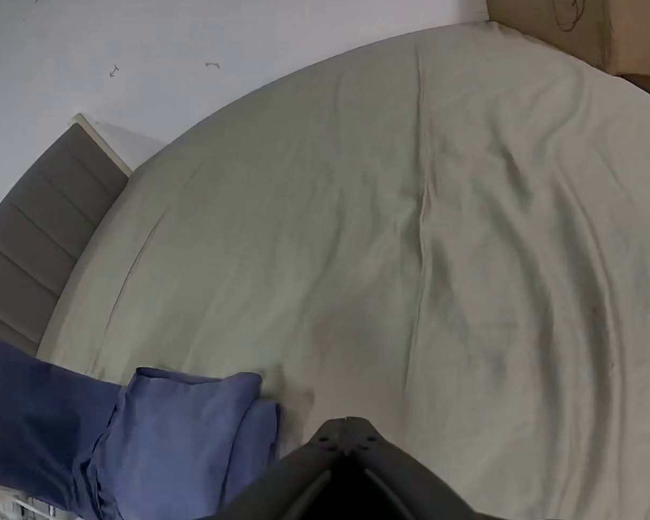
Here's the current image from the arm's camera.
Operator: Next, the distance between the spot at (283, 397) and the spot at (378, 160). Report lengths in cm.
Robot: 27.8 centimeters
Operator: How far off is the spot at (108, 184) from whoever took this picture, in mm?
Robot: 998 millimeters
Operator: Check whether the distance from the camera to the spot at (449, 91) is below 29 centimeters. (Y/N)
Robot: N
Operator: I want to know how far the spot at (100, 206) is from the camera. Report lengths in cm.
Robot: 94.2 centimeters
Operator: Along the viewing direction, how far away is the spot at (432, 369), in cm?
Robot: 17.9 centimeters
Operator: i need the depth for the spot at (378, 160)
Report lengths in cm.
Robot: 34.9 centimeters
